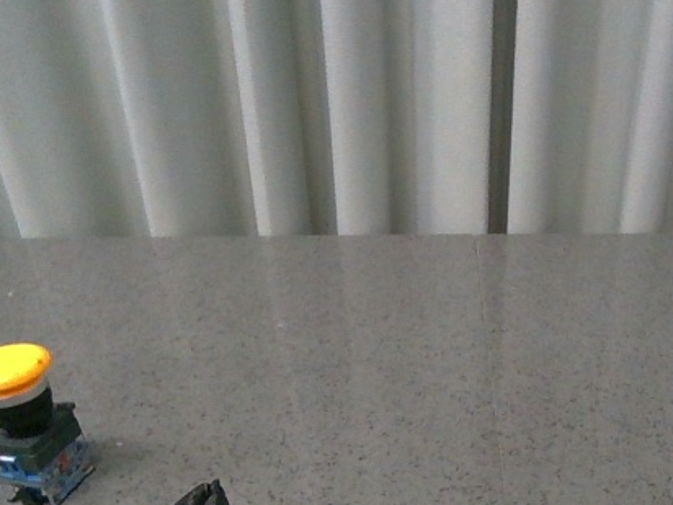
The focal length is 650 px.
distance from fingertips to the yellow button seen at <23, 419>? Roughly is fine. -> Roughly 11 inches.
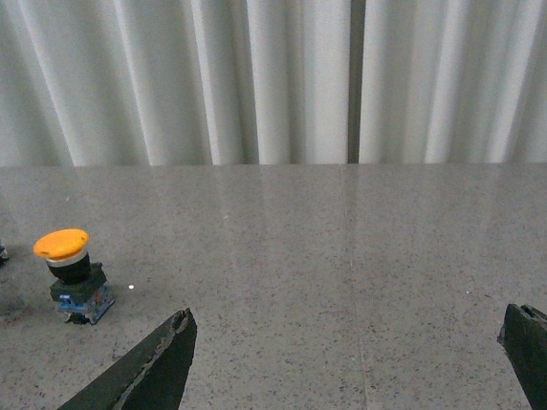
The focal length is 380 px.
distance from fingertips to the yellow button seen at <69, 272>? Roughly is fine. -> Roughly 11 inches.
